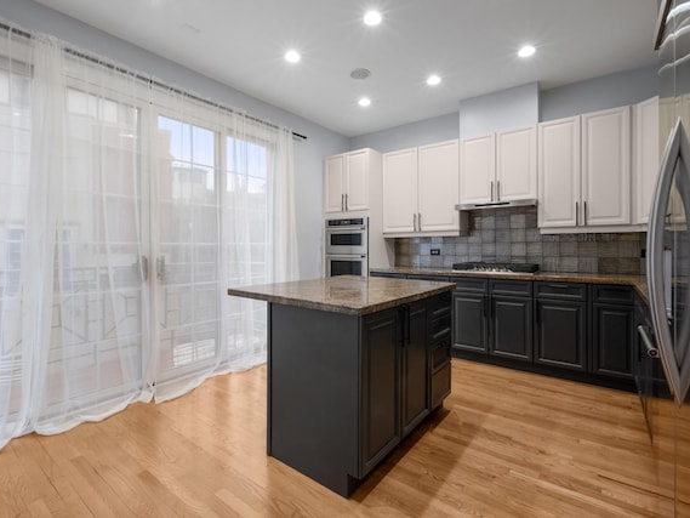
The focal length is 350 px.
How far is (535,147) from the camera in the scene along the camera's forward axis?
3.47m

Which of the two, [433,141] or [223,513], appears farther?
[433,141]

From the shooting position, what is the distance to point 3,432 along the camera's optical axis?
2.02 meters

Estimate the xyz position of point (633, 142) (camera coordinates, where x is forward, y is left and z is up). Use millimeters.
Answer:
(3033, -2467, 997)

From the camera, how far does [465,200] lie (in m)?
3.88

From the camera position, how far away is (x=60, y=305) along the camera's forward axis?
89.3 inches

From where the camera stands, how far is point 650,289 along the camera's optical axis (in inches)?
37.9

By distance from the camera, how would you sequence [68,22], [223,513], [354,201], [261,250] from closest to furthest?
[223,513] → [68,22] → [261,250] → [354,201]

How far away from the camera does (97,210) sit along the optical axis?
7.99ft

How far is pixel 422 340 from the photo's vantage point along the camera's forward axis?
2.16m

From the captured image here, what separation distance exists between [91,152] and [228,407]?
2.05m

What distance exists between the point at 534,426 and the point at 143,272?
3.00 m

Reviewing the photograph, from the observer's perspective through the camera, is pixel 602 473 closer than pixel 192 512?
No

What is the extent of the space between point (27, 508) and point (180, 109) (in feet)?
9.09

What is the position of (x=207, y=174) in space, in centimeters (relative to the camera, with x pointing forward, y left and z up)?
(316, 124, 77)

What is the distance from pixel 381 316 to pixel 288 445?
89 centimetres

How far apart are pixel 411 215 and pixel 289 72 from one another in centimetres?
207

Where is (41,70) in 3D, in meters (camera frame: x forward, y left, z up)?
(2.18, 1.91, 1.18)

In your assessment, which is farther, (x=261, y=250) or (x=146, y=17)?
(x=261, y=250)

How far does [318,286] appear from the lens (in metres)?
2.20

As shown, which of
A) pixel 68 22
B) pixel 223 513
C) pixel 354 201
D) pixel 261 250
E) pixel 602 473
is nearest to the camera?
pixel 223 513

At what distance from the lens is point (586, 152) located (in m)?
3.23

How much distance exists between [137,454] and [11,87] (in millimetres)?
2288
